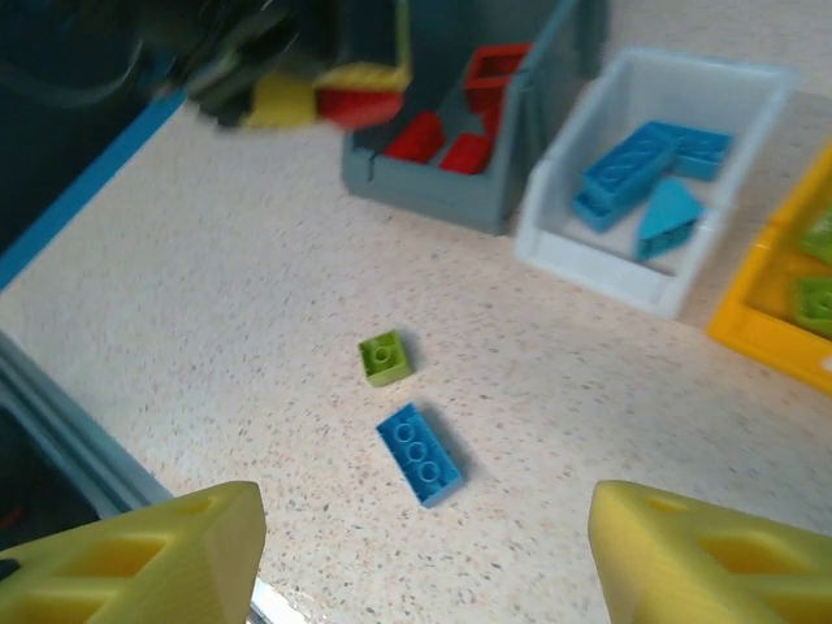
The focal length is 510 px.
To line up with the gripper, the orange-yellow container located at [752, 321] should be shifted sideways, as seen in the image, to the left.
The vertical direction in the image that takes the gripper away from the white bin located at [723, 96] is down.
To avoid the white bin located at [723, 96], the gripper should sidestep left.
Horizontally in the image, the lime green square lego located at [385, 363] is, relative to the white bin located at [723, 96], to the left.
